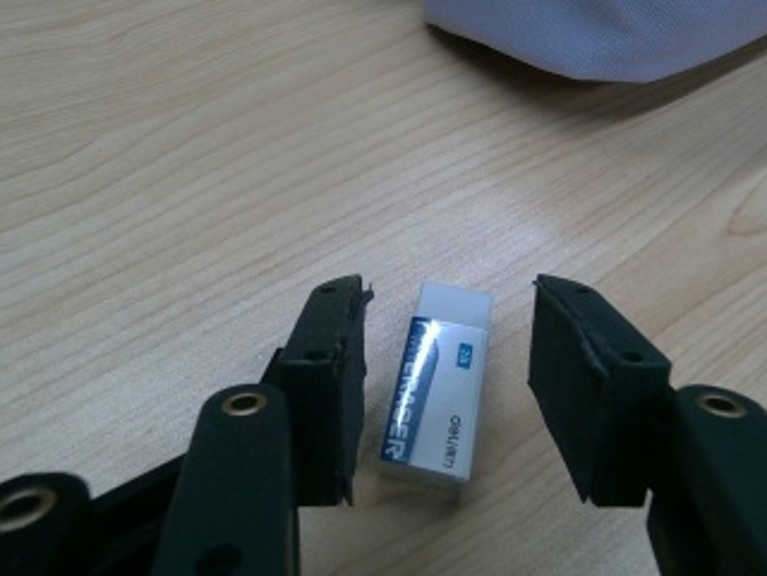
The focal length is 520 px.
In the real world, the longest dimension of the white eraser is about 43 mm.
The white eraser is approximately 18 mm in width.
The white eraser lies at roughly 108 mm from the camera.
